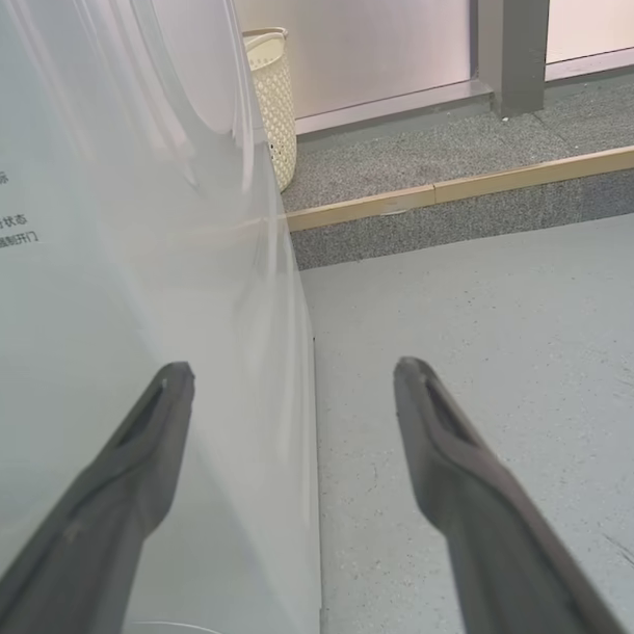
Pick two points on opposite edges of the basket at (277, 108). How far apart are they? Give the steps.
Physical size ≈ 25.2 cm
Edge pixels: (263, 29), (291, 180)
Apparent size = √((291 - 263)² + (180 - 29)²) = 154 px
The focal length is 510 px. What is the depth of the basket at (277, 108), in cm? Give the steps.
Depth = focal length · physical size / apparent size = 510 · 25.2 / 154 = 83.5 cm
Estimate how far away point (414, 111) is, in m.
1.042
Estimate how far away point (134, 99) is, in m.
0.211
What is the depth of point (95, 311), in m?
0.190
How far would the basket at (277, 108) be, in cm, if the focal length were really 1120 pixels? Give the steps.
Depth = focal length · physical size / apparent size = 1120 · 25.2 / 154 = 183.3 cm
